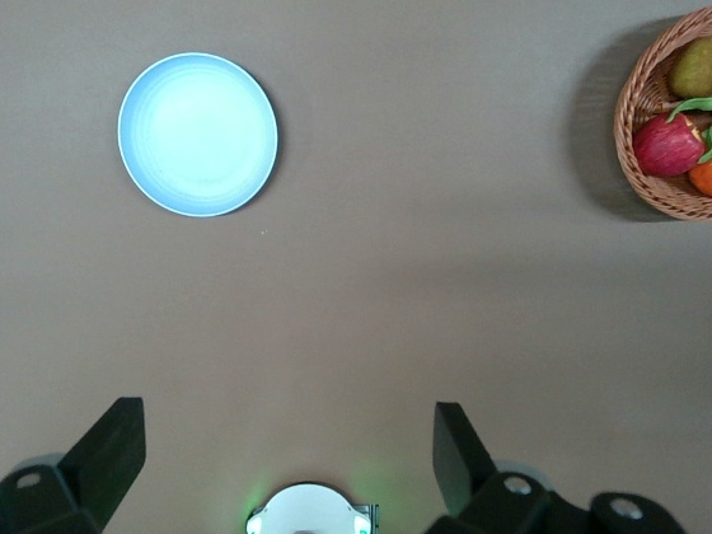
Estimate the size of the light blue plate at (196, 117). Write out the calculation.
Actual size ≈ 19.9 cm
Edge pixels: (197, 54), (197, 215)
Apparent size = 215 - 54 = 161 px
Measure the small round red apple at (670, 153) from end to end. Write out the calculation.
Actual size ≈ 7.4 cm
Edge pixels: (657, 115), (679, 175)
Apparent size = √((679 - 657)² + (175 - 115)²) = 64 px
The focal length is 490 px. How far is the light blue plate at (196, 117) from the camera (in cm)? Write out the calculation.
Distance from the camera = focal length · actual size / apparent size = 490 · 19.9 / 161 = 60.6 cm
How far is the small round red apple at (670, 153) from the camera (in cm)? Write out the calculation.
Distance from the camera = focal length · actual size / apparent size = 490 · 7.4 / 64 = 56.7 cm
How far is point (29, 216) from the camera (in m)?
0.67
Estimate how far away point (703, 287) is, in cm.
66.2
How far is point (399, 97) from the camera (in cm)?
62.0
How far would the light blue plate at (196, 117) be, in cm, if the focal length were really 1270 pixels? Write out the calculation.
Distance from the camera = focal length · actual size / apparent size = 1270 · 19.9 / 161 = 157.0 cm
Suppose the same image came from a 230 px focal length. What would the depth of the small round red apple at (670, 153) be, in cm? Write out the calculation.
Distance from the camera = focal length · actual size / apparent size = 230 · 7.4 / 64 = 26.6 cm
